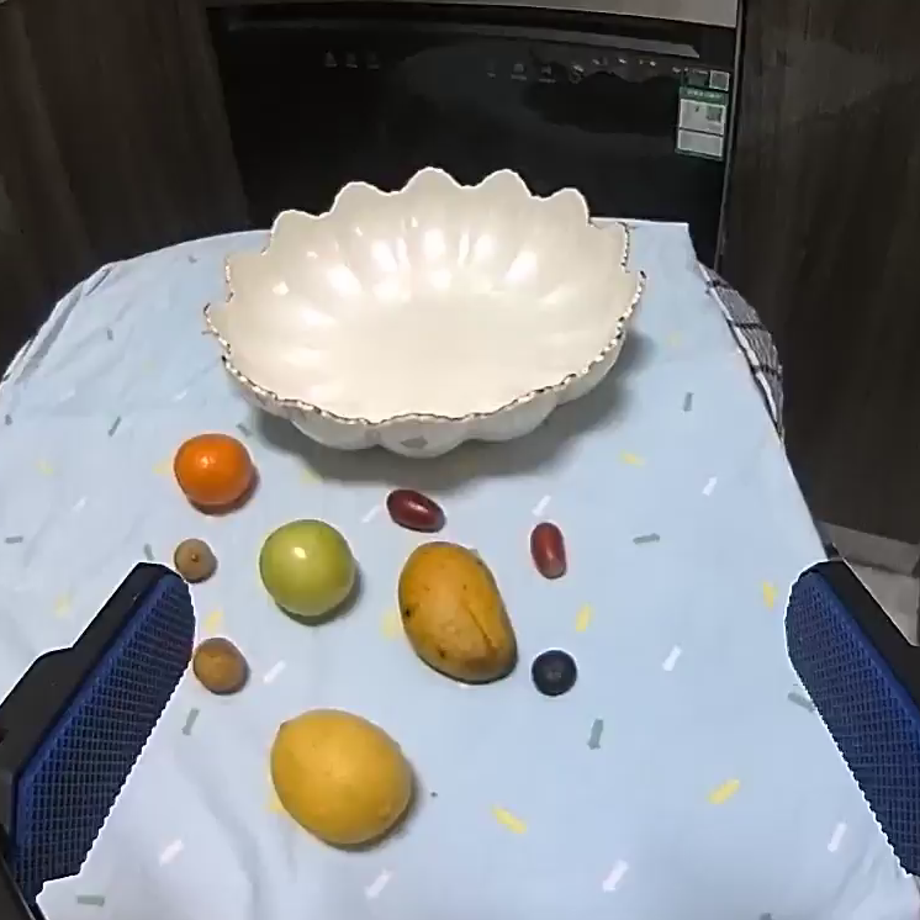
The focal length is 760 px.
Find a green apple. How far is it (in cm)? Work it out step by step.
Location: (302, 561)
Endpoints: (285, 524), (330, 613)
Apparent size = √((330 − 285)² + (613 − 524)²) = 100 px
True size ≈ 4.9 cm
Distance = focal length × true size ÷ apparent size = 760 × 4.9 ÷ 100 = 37.2 cm
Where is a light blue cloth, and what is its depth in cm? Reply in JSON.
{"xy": [665, 829], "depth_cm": 26.9}
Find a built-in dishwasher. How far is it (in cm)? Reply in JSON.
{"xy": [364, 67], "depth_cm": 74.4}
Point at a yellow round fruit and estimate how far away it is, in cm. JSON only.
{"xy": [343, 778], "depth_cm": 25.7}
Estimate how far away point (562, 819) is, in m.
0.279
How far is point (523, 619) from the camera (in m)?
0.362
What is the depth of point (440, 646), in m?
0.329
